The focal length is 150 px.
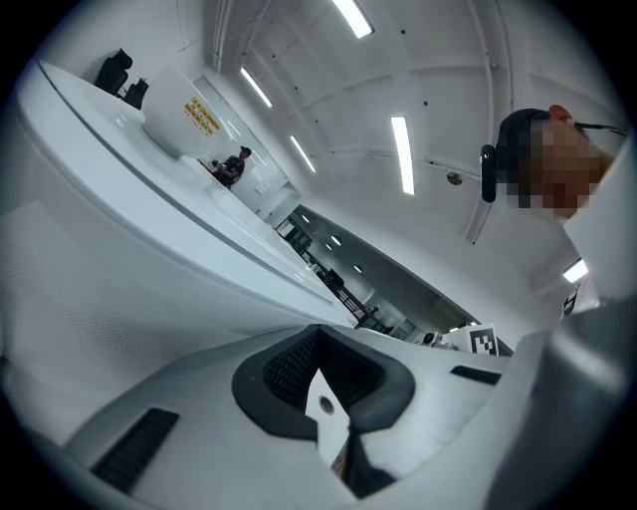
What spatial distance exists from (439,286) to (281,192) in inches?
203.20

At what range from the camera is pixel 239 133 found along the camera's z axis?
336.6 cm

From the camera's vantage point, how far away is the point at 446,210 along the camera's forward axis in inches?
91.60

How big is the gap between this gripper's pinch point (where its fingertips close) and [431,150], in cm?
295.2

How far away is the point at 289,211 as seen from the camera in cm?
533.1

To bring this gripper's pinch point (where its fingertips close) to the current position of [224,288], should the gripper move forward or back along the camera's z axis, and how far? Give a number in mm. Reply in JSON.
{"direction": "back", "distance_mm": 33}

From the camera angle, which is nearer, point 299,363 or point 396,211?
point 299,363

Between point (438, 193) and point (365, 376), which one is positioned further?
point (438, 193)

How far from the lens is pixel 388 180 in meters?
3.095

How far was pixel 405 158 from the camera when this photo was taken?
1.657 meters

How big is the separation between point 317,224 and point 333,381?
16.411 ft

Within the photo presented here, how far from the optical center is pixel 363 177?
3674 mm

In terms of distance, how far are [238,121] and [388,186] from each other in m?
4.506

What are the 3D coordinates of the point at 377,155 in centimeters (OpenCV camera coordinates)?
(130.7, -209.0, 279.7)

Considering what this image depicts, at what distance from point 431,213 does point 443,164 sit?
120.4 cm

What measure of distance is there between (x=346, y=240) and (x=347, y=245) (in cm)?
16.5

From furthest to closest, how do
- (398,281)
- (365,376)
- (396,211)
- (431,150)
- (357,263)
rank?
1. (357,263)
2. (398,281)
3. (396,211)
4. (431,150)
5. (365,376)

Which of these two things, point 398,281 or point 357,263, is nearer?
point 398,281

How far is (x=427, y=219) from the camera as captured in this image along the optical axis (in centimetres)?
275.8

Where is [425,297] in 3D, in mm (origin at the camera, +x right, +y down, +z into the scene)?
(2847, 1189, 3370)

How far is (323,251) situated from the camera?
16.492 ft

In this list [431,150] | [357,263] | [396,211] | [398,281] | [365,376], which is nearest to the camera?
[365,376]

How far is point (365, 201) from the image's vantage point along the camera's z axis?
12.347 ft

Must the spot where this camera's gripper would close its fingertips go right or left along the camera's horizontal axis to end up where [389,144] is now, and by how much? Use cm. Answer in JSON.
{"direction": "right", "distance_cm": 140.8}

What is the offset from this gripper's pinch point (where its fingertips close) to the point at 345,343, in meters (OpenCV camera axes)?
(0.009, 0.000, -0.031)

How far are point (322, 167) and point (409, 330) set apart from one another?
18.479ft

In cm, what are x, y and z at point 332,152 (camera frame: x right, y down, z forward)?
(44.6, -284.4, 382.4)
